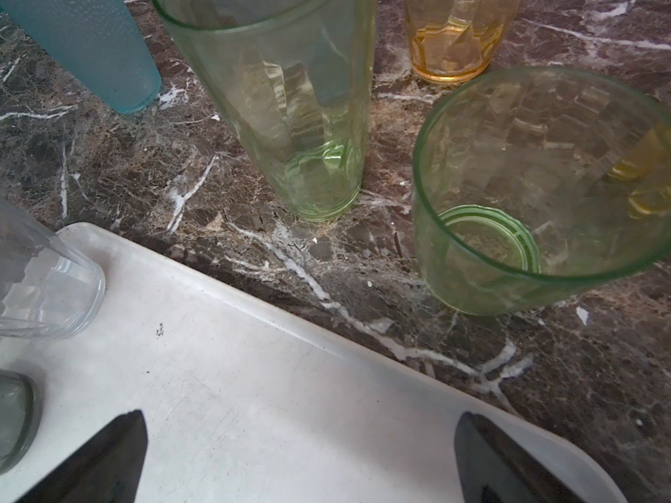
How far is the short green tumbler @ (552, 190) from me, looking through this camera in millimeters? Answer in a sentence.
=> The distance between the lens and the short green tumbler @ (552, 190) is 172 mm.
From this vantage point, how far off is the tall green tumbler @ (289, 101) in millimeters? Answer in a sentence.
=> The distance between the lens and the tall green tumbler @ (289, 101) is 125 mm.
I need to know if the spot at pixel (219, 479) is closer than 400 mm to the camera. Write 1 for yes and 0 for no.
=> 1
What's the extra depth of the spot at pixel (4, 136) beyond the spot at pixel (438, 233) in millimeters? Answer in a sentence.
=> Taking the spot at pixel (438, 233) as the reference, the spot at pixel (4, 136) is farther away by 186 mm.
